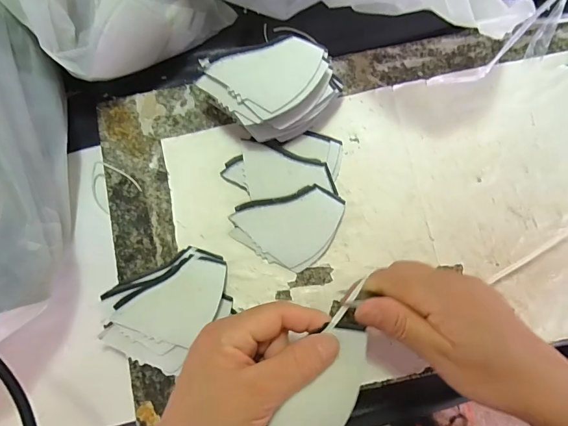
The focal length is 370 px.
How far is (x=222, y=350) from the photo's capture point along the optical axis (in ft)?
0.723

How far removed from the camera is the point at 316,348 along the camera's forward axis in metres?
0.229

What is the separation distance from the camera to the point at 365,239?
32.9cm

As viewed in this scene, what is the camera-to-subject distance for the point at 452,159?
342 millimetres

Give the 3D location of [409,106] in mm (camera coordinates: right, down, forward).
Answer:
(118, -100, 349)

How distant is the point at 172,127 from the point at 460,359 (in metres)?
0.296

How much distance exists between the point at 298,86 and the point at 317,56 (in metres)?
0.030

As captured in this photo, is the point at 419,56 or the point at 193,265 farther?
the point at 419,56

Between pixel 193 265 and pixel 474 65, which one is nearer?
pixel 193 265

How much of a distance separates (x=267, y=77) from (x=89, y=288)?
254 millimetres

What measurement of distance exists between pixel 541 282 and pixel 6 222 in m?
0.431

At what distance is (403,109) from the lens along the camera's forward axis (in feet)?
1.144

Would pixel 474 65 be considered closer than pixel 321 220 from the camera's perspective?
No

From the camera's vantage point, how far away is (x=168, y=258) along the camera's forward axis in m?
0.325

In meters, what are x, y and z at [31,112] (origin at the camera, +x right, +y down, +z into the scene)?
(-0.212, -0.085, 0.311)

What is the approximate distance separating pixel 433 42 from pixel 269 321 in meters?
0.311

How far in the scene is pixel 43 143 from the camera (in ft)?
1.071

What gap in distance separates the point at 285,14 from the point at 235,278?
0.876 feet

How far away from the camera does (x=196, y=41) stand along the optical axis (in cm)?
37.9

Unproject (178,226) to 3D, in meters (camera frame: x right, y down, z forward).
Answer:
(-0.094, 0.012, 0.329)

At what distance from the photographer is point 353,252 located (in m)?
0.326
